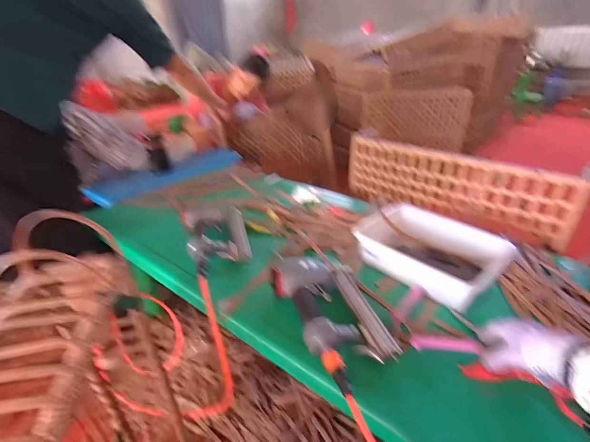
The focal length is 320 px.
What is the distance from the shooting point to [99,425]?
0.623 m

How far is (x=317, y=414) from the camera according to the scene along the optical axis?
0.859m

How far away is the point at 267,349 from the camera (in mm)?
545

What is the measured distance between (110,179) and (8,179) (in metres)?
0.605

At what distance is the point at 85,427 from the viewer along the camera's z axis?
0.571 meters

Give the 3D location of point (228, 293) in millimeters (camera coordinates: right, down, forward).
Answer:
(-135, 145, 641)

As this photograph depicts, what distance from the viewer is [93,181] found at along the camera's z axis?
120.7 cm

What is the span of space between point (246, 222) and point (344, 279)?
1.109 feet

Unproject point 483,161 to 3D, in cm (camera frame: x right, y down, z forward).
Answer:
(48.3, -15.2, 81.8)

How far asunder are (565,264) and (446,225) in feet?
0.873

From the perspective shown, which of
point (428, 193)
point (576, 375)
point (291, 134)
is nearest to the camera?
point (576, 375)

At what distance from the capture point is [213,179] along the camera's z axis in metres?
1.087

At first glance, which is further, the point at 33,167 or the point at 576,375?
the point at 33,167

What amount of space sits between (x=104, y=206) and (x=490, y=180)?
1148mm

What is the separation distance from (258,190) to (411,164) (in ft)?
1.633

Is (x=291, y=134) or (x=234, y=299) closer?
(x=234, y=299)

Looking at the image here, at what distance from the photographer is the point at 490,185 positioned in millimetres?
829

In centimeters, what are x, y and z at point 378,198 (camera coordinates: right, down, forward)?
(26.3, -7.2, 100.9)

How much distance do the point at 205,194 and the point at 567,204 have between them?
96.5 cm

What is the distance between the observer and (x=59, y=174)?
765mm

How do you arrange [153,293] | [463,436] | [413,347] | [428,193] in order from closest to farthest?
1. [463,436]
2. [413,347]
3. [428,193]
4. [153,293]

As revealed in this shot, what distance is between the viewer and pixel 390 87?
71.94 inches
